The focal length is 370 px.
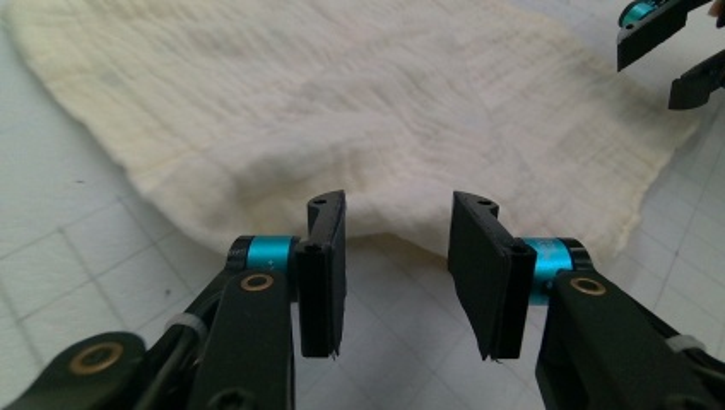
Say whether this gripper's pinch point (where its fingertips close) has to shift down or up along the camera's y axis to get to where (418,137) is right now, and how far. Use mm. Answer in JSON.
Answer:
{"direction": "up", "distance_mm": 39}

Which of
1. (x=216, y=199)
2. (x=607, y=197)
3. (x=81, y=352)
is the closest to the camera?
(x=81, y=352)

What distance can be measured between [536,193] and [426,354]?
93 mm

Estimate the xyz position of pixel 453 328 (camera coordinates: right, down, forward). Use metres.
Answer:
(0.031, 0.042, 0.127)

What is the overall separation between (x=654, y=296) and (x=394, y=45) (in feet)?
0.597

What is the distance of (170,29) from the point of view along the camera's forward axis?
200 mm

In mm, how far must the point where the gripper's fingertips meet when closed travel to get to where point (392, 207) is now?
18

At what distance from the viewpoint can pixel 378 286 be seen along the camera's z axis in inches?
5.18

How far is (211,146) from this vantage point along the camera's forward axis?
0.509ft

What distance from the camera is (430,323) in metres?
0.127

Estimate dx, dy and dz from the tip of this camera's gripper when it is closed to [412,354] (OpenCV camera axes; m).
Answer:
(0.007, 0.041, 0.006)

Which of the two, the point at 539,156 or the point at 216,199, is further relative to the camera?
the point at 539,156

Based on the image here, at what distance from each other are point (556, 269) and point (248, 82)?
16.4 cm

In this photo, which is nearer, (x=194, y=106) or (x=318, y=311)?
(x=318, y=311)

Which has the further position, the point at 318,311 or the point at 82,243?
the point at 82,243

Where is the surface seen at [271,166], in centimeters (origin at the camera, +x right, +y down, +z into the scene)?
(-3.2, -1.3, 12.9)

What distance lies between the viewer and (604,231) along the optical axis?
16.4 centimetres

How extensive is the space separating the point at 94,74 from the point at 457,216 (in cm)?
17.8

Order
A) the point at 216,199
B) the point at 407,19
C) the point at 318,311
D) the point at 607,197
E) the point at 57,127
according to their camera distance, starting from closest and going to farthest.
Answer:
the point at 318,311 → the point at 216,199 → the point at 57,127 → the point at 607,197 → the point at 407,19

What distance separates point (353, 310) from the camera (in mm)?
125

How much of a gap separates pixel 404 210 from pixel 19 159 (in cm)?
14.5

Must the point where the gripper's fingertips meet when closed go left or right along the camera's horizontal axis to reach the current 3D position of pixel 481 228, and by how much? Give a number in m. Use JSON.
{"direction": "right", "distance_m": 0.017}

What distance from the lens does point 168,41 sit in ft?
0.638

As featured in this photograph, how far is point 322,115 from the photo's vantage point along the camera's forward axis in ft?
0.567

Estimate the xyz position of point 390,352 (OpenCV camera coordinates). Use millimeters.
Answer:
(9, 47, 119)

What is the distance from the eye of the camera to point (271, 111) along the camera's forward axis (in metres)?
0.175

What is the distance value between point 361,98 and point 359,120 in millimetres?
19
